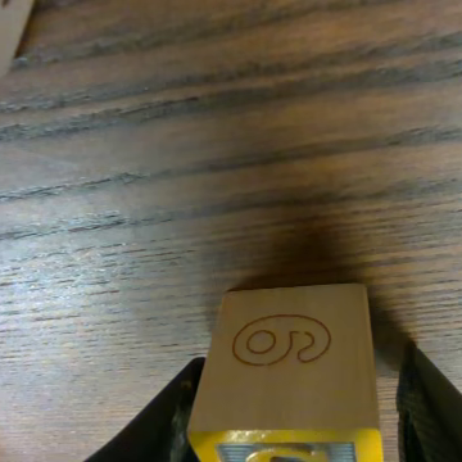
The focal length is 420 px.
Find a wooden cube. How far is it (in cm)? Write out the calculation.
Pixel: (286, 392)
Endpoints: (203, 372), (374, 372)
Span in the image = 374 - 203 = 171 px
Real span ≈ 2.9 cm
Distance = focal length * real span / span in the image = 420 * 2.9 / 171 = 7.1 cm
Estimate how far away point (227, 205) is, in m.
0.07
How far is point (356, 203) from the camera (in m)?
0.07
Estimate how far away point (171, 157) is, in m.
0.07
